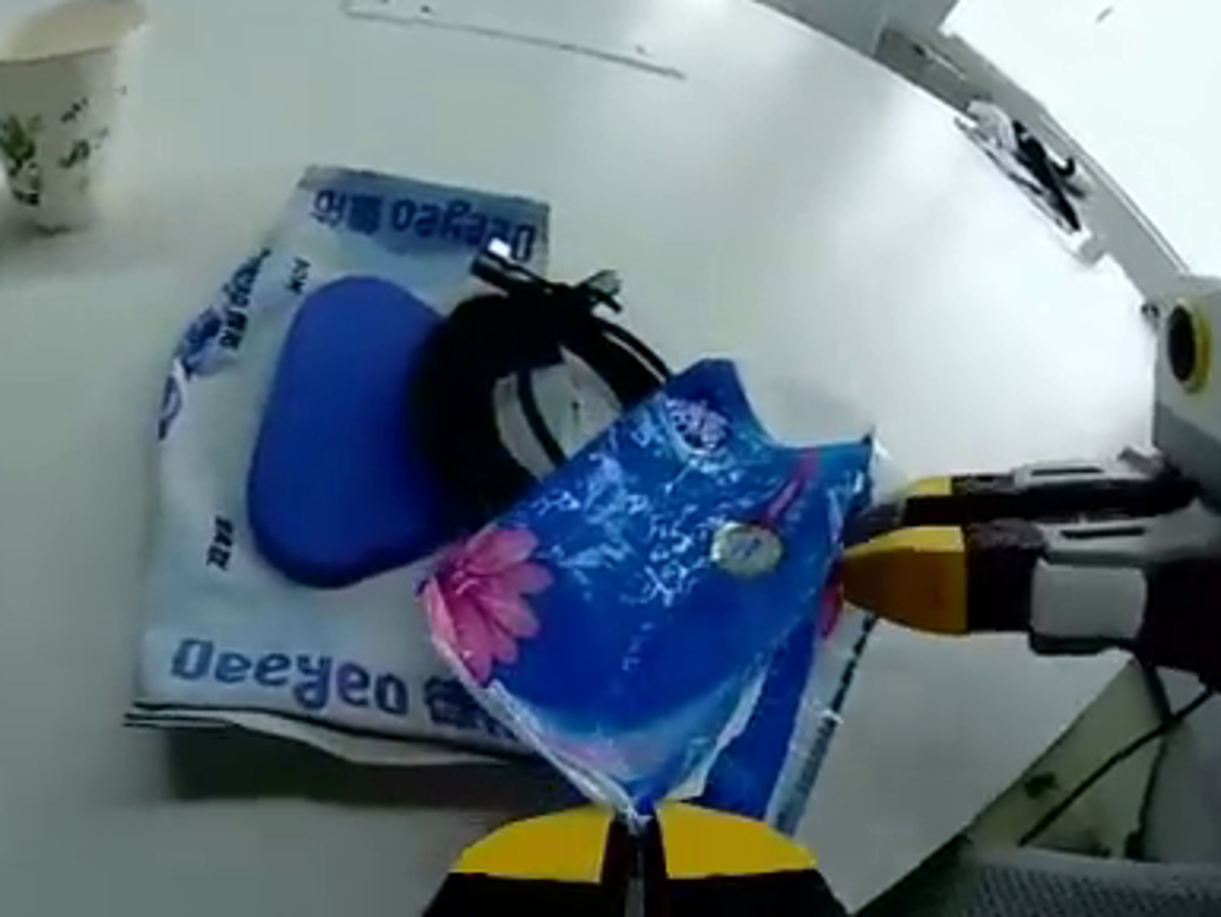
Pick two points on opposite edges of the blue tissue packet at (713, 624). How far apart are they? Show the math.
Actual size ~ 8.3 cm
Edges: (582, 452), (788, 721)
Size in the image = sqrt((788 - 582)**2 + (721 - 452)**2) = 339 px
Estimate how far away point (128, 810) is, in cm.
11.3
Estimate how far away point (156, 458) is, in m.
0.158
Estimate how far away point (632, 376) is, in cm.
23.8
